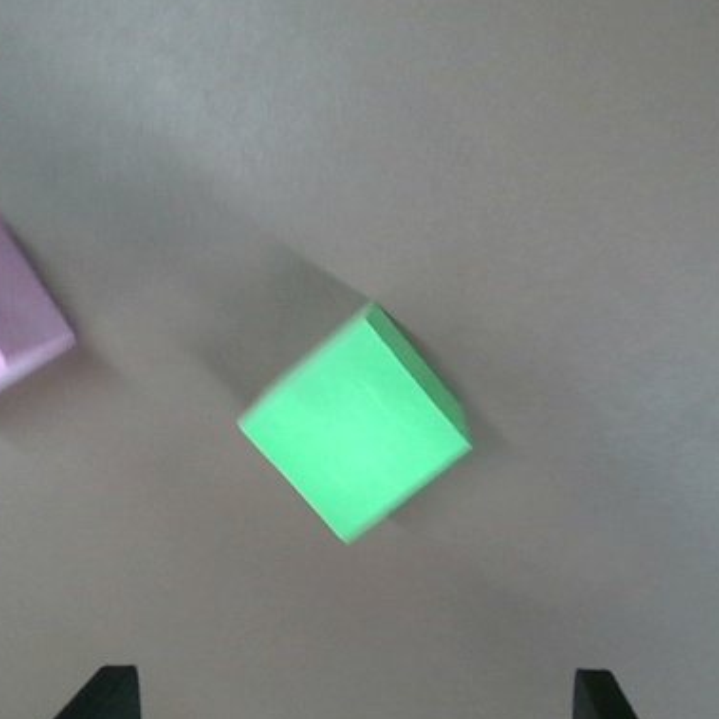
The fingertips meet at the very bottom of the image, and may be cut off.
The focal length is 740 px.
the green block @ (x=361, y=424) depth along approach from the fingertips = 10.9 cm.
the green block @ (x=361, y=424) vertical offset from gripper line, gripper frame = 5.6 cm up.
